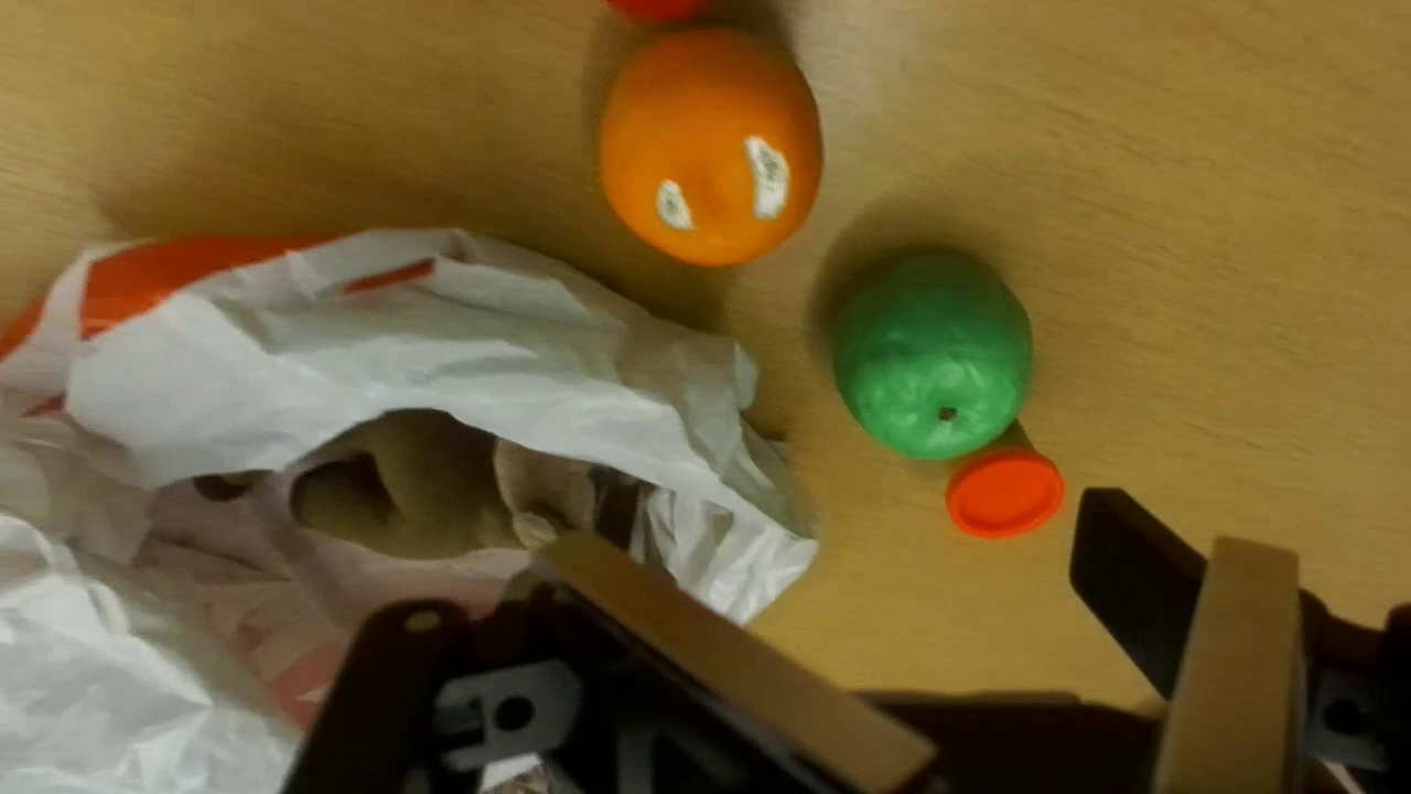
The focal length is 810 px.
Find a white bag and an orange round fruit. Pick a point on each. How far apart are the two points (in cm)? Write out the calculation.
White bag: at (207, 351), depth ≈ 26.8 cm
Orange round fruit: at (712, 136), depth ≈ 24.7 cm
Gap across the image ≈ 17.9 cm
Depth gap = 26.8 - 24.7 = 2.1 cm
Total distance = √(gap across the image² + depth gap²) = √(17.9² + 2.1²) = 18.0 cm
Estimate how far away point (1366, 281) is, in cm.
35.1
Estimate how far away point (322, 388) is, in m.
0.269
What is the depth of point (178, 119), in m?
0.298
